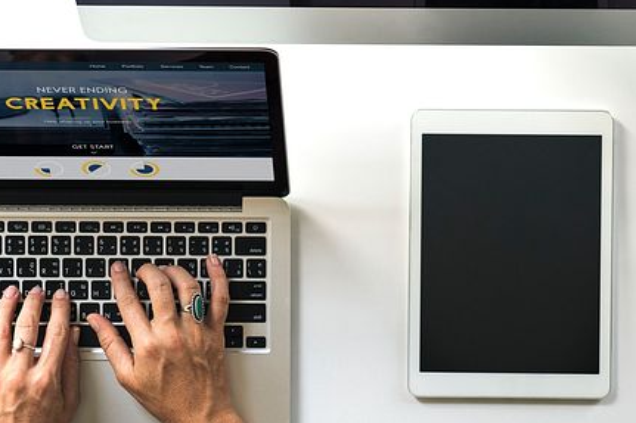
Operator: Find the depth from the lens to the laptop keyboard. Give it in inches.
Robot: About 40.2 inches
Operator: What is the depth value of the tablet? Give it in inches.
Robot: About 40.0 inches
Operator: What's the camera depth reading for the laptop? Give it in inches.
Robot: About 40.1 inches
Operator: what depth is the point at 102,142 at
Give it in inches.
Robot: About 38.2 inches
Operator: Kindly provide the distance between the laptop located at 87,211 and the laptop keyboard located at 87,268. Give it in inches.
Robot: About 1.9 inches
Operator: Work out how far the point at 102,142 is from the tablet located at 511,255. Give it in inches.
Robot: About 13.6 inches
